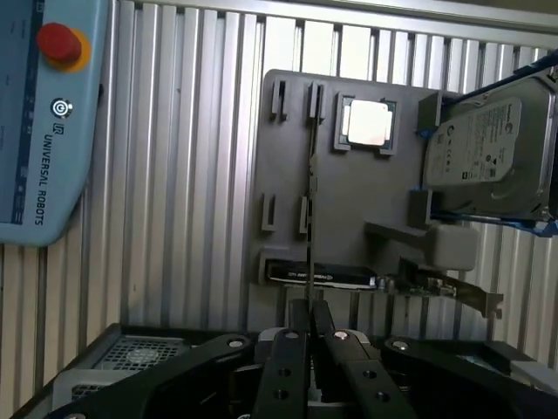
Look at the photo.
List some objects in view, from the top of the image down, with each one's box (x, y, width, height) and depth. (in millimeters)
1. gray plastic tray: [249, 71, 184, 213]; 354 mm
2. silver hard drive: [423, 73, 135, 148]; 260 mm

